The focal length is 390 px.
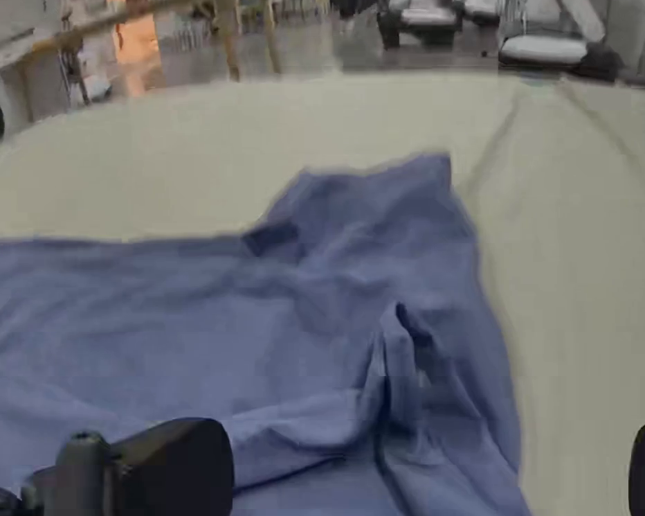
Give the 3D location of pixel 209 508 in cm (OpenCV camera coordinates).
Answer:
(-3.2, 6.1, 8.5)

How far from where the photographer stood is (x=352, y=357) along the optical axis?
22.2 centimetres

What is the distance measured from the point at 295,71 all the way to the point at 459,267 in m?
3.333

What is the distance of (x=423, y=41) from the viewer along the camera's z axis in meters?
3.020

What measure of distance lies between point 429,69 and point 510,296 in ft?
9.190

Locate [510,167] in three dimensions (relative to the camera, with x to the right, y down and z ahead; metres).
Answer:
(0.199, -0.099, 0.379)

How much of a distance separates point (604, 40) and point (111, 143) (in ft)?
7.766

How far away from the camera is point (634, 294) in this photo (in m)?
0.217

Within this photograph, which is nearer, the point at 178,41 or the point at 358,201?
the point at 358,201

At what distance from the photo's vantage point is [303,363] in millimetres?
229

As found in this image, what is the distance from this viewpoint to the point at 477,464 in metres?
0.156

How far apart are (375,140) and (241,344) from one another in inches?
12.95

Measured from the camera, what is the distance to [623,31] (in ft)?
7.155

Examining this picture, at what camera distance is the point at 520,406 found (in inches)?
7.28

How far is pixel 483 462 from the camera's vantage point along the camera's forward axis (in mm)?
156

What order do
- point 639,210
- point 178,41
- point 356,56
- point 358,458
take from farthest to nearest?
point 178,41, point 356,56, point 639,210, point 358,458

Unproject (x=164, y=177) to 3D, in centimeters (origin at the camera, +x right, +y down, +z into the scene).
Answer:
(-21.4, -10.1, 49.8)

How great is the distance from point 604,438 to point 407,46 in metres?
3.582

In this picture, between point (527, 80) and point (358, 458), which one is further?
point (527, 80)

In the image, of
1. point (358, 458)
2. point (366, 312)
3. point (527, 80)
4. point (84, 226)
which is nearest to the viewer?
point (358, 458)

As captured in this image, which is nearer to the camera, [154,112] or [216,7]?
[154,112]

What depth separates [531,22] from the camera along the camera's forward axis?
3.245m

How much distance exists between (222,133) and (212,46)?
6171 mm
